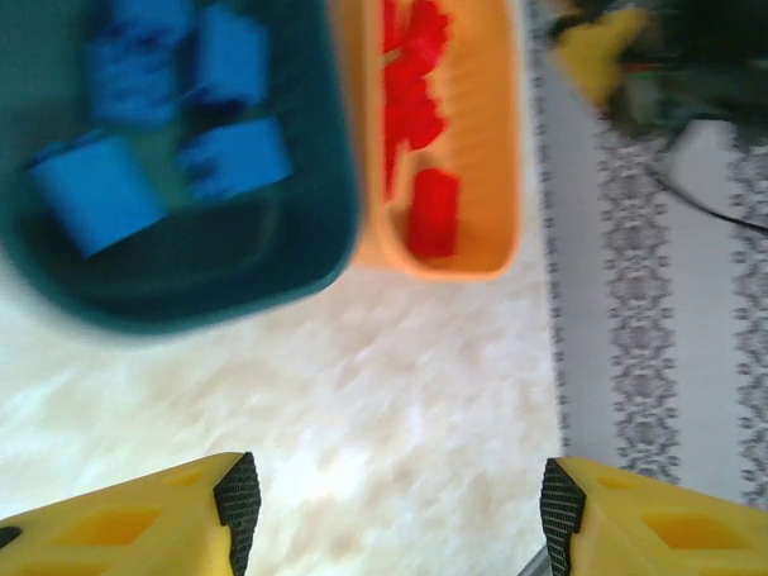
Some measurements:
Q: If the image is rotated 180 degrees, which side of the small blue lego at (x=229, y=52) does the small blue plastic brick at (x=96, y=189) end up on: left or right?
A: Right.
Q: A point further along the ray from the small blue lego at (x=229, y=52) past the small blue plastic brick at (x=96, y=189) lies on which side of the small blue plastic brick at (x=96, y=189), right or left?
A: Left.
